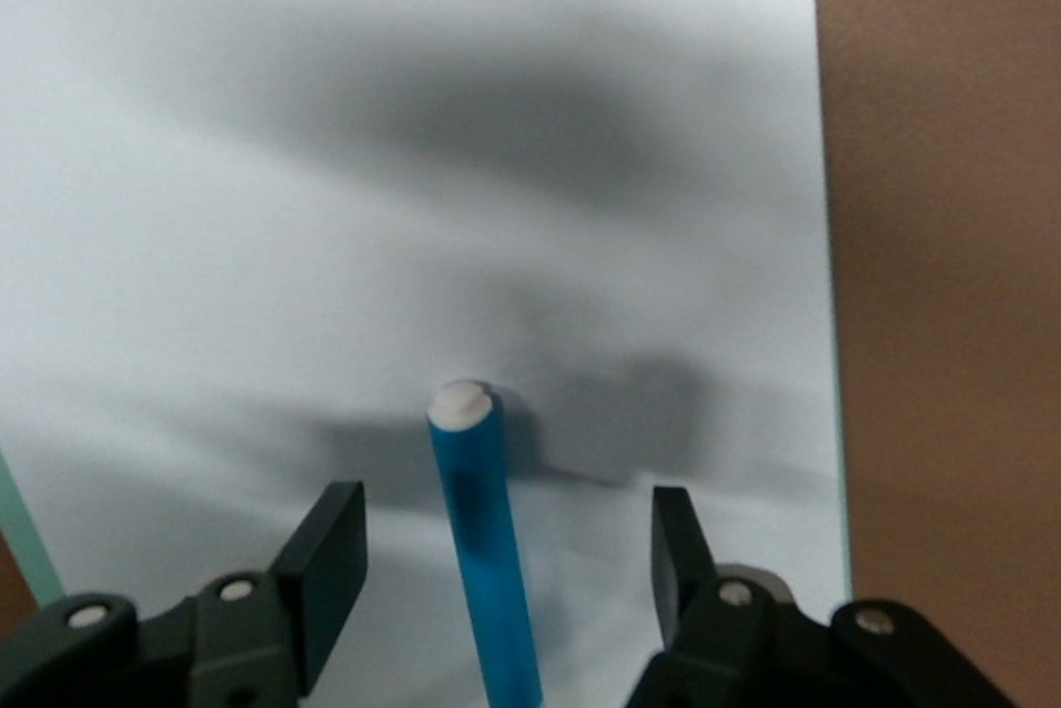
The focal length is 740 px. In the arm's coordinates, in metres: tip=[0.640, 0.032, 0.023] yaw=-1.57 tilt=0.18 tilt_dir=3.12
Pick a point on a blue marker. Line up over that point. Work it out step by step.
Blue marker: at (480, 547)
Spot straight below the gripper: (516, 477)
Gap right in the image ≈ -0.009 m
Gap up in the image ≈ -0.015 m
Image right, in the arm's axes = (cos(yaw), sin(yaw)) = (cos(-1.57), sin(-1.57)) = (0.001, -1.000)
Image up, in the arm's axes = (-sin(yaw), cos(yaw)) = (1.000, 0.001)
Move = gap right * image right + gap up * image up = -0.009 * (0.001, -1.000) + (-0.015) * (1.000, 0.001) = (-0.015, 0.009) m
Goal = tip + move = (0.640, 0.032) + (-0.015, 0.009) = (0.625, 0.041) m
Length of the move = sqrt((-0.015)^2 + 0.009^2) = 0.017 m
Lined up before moving (within 0.02 m)? 0.017 < 0.02, so yes
